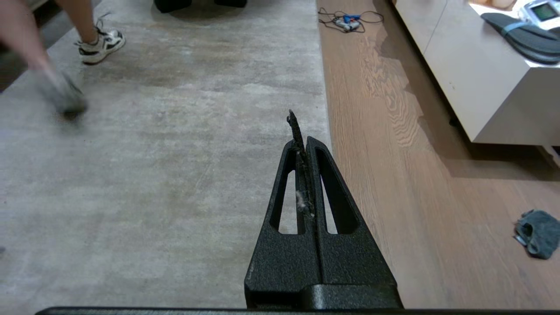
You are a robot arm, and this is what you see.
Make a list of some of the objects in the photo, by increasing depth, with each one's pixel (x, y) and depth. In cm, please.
gray cloth: [537, 230], 82.4 cm
white cabinet: [497, 96], 84.9 cm
gray rug: [158, 195], 90.5 cm
white sneaker: [108, 42], 139.1 cm
white electronic device: [353, 25], 171.4 cm

